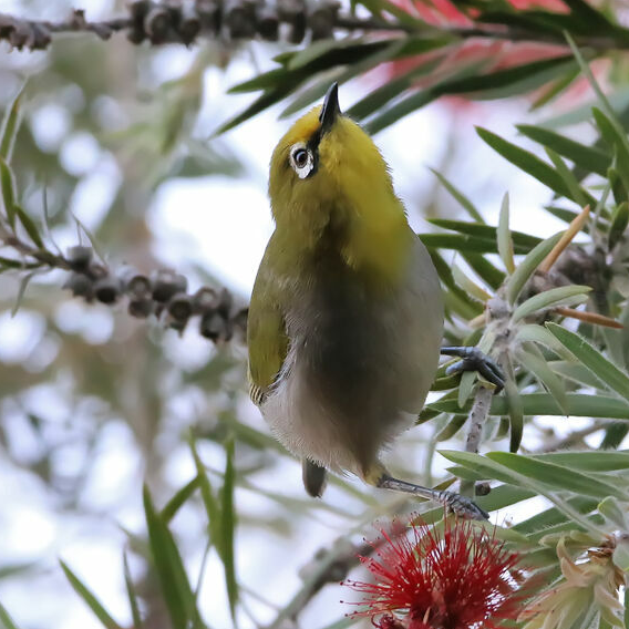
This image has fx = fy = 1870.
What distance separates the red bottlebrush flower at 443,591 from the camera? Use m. approximately 0.368 m
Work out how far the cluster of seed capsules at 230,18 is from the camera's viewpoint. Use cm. approximately 51.1 cm
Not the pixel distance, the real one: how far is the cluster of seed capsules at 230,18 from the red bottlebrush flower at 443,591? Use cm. approximately 20.9 cm
